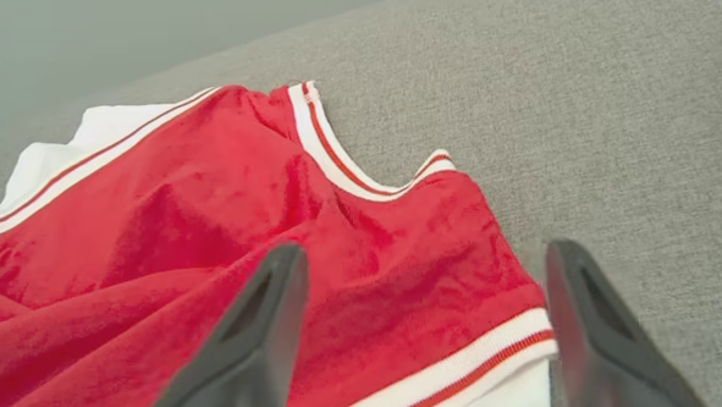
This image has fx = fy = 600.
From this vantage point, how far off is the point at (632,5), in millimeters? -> 311 mm.
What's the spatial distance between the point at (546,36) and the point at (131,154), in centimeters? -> 23.4 cm.
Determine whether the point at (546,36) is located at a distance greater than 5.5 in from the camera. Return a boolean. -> True
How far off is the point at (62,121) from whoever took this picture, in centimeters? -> 49.4 cm.
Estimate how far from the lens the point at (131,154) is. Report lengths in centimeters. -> 33.6 cm.
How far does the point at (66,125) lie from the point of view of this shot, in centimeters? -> 48.4 cm.
